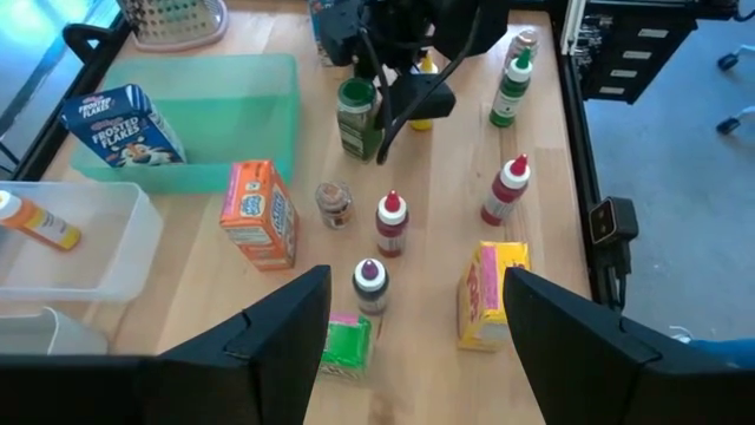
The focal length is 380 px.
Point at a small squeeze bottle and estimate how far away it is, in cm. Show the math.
Pixel: (25, 217)
Endpoints: (30, 236), (43, 208)
Apparent size = sqrt((43 - 30)**2 + (236 - 208)**2) = 31 px
Actual size ~ 3.3 cm
Depth = focal length * actual size / apparent size = 380 * 3.3 / 31 = 40.5 cm
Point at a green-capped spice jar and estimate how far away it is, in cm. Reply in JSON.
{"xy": [360, 135], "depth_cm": 47.1}
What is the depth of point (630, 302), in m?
1.248
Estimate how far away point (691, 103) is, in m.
1.633
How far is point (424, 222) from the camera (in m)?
0.473
